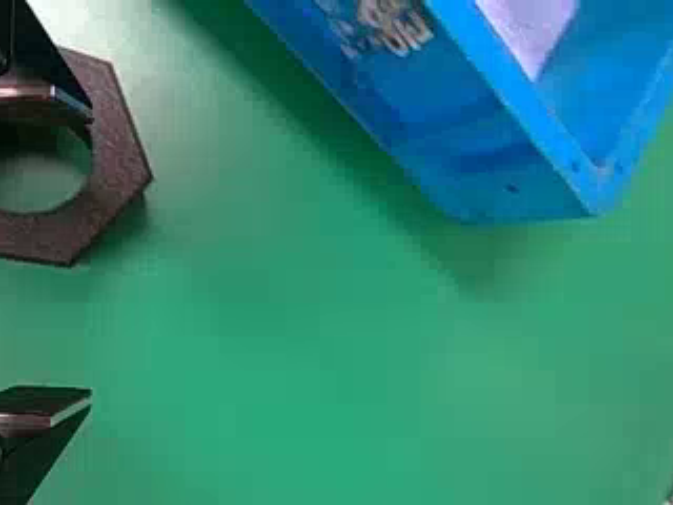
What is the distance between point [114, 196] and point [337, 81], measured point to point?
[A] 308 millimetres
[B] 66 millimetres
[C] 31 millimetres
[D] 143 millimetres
D
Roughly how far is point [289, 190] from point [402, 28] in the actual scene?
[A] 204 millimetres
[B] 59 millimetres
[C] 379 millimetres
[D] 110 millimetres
D
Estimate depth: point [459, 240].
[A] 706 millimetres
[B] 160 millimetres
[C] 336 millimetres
C
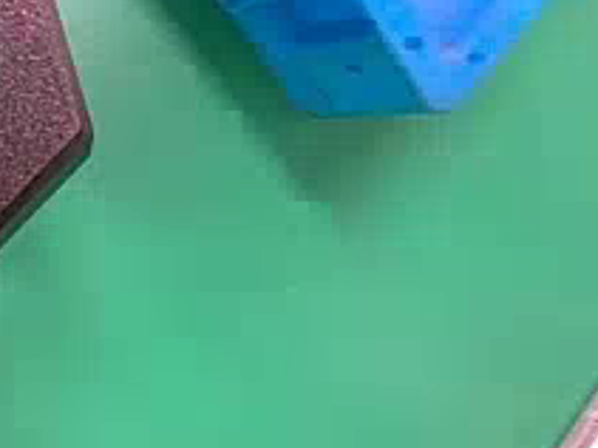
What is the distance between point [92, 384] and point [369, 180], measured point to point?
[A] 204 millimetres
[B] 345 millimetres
A
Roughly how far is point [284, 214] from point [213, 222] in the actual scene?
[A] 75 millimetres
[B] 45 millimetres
B
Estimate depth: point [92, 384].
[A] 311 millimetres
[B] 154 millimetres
A
